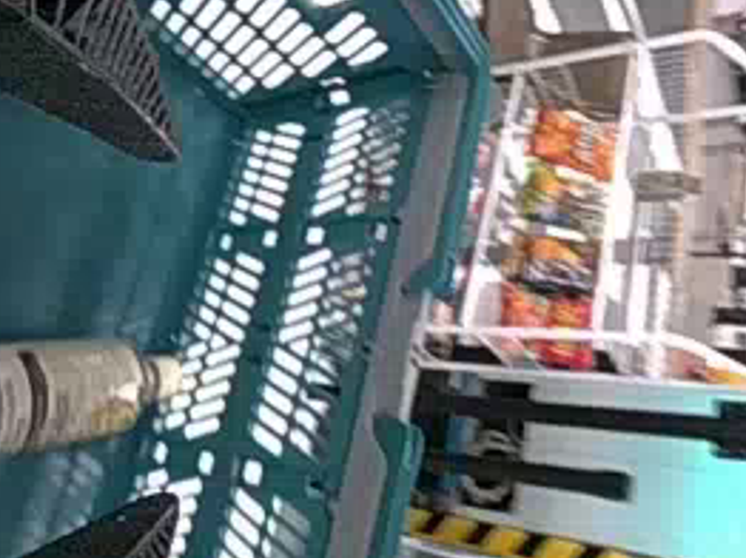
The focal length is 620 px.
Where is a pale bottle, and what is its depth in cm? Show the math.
Pixel: (81, 397)
Edges: (63, 341), (70, 443)
Apparent size = sqrt((70 - 63)^2 + (443 - 341)^2) = 102 px
Real size ≈ 6.4 cm
Depth = focal length * real size / apparent size = 620 * 6.4 / 102 = 38.9 cm
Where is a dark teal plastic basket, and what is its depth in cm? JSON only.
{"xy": [44, 254], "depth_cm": 41.0}
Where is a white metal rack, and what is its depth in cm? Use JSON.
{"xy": [502, 331], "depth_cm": 120.4}
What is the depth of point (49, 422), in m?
0.36
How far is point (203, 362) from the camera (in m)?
0.47
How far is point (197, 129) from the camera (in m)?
0.51
